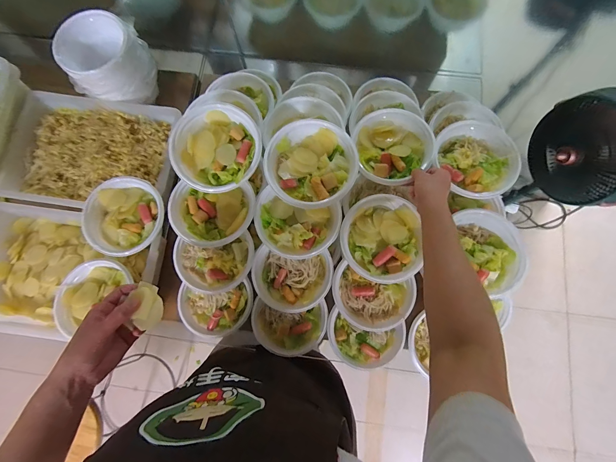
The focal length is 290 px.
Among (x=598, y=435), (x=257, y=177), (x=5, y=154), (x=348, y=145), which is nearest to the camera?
(x=348, y=145)

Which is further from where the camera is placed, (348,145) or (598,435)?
(598,435)

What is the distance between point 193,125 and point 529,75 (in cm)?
131.1

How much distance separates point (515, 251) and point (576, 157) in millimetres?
303

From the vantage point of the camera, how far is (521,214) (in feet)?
5.317

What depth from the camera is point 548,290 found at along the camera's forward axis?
161.5 cm

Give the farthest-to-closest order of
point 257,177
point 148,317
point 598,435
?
point 598,435 > point 257,177 > point 148,317

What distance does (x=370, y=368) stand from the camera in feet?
2.153

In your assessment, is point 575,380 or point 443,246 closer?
point 443,246

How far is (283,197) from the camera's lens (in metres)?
0.538

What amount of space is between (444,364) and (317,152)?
399 millimetres

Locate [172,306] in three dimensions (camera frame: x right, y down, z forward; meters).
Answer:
(-0.358, 0.199, 0.759)

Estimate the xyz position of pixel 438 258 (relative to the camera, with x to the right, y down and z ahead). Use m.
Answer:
(0.197, 0.041, 0.433)

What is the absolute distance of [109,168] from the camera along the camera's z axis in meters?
0.763

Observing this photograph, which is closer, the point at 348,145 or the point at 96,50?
the point at 348,145

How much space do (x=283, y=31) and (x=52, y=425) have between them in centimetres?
117.6

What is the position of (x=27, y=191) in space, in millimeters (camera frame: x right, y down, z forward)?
(-764, -108, 783)

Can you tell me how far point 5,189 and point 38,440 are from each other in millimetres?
844

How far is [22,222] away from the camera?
78.1 centimetres

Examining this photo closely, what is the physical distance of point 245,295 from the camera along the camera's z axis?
0.694 meters

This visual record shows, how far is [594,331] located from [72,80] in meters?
2.539

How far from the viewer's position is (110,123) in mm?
834

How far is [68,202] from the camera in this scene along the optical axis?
2.534ft
